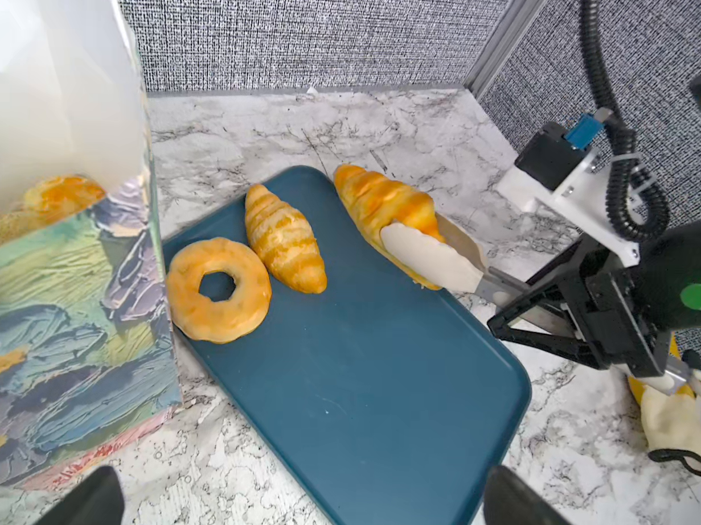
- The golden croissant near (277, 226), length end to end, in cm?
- 13.5cm
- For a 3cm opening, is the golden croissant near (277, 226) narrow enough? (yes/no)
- No
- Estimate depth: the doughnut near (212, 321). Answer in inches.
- 13.8in
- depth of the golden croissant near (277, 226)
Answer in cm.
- 39.8cm
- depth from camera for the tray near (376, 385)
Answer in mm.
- 386mm
